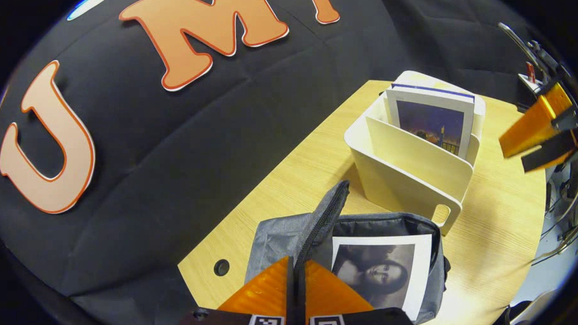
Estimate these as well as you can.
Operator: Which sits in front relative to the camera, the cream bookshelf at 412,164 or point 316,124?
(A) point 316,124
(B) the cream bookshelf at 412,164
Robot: B
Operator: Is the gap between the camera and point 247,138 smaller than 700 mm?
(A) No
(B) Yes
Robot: B
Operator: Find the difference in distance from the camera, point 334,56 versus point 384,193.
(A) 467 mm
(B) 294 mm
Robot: B
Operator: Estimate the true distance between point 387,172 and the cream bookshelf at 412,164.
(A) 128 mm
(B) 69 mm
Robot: A
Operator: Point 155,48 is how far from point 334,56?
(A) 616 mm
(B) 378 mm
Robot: A
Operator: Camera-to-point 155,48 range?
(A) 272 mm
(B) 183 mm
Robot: A
